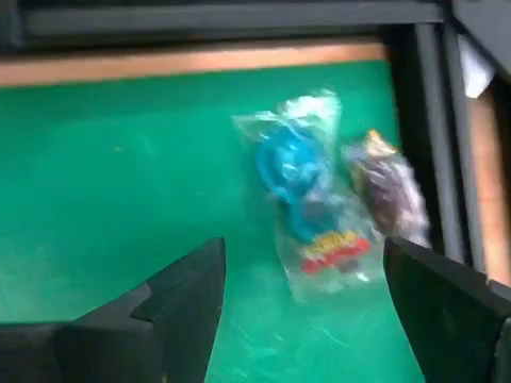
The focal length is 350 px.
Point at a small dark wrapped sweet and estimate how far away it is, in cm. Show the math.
Location: (388, 190)
Edges: (367, 208), (416, 178)
Size in the image = sqrt((416 - 367)**2 + (208 - 178)**2) = 57 px
Actual size ~ 2.4 cm
Depth = focal length * actual size / size in the image = 350 * 2.4 / 57 = 14.7 cm
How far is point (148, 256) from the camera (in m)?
0.121
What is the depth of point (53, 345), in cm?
3.5
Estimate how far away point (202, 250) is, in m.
0.094
